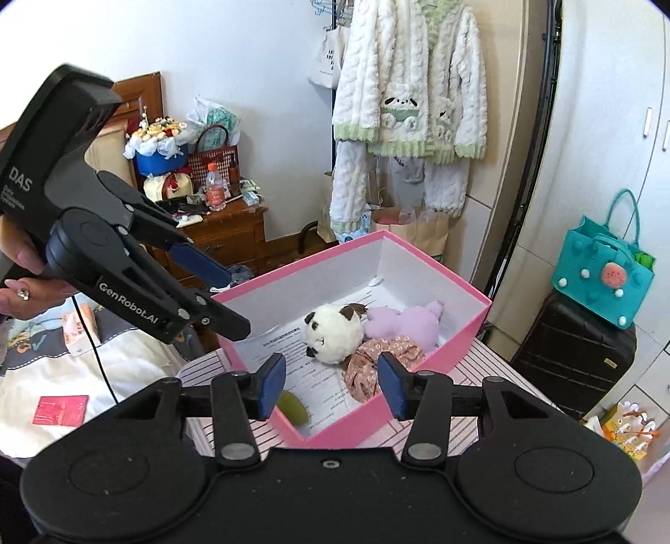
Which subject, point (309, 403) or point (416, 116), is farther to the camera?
point (416, 116)

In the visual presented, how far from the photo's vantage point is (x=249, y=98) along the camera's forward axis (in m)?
1.209

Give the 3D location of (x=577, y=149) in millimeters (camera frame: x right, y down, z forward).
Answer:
(739, -389, 702)

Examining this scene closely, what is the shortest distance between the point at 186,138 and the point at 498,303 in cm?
135.3

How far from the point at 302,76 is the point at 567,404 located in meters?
1.678

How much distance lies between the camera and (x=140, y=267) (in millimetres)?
148

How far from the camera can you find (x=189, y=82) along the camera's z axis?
102.7 centimetres

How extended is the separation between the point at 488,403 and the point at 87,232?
178 mm

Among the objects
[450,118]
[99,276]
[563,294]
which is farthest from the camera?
[450,118]

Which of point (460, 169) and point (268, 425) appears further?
point (460, 169)

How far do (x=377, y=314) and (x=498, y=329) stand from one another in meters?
1.002

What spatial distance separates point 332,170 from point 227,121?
0.635 m

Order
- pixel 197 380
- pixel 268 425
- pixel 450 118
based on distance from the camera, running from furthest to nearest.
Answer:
pixel 450 118 → pixel 197 380 → pixel 268 425

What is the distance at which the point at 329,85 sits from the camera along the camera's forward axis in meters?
1.201

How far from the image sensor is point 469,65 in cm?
82.8

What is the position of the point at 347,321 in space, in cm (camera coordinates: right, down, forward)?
(1.6, 6.0, 38.3)

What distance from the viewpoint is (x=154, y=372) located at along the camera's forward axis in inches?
24.76

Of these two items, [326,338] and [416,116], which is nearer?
[326,338]

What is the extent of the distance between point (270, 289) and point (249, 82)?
1179mm

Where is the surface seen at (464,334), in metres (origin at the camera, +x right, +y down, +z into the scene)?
(0.151, 0.071, 0.342)

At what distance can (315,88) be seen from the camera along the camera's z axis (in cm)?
132.1

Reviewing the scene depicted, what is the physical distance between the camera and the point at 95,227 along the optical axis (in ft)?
0.424

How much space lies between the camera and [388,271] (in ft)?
1.677
